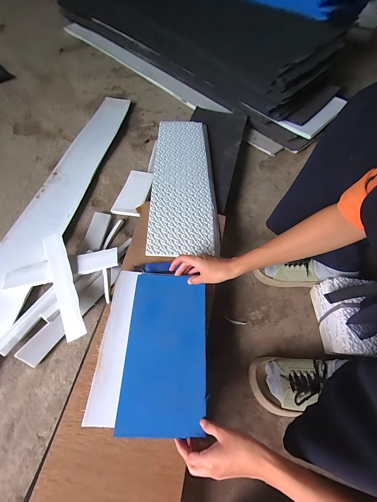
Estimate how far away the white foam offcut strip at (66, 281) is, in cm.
53.1
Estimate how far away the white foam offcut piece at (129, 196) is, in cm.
70.7
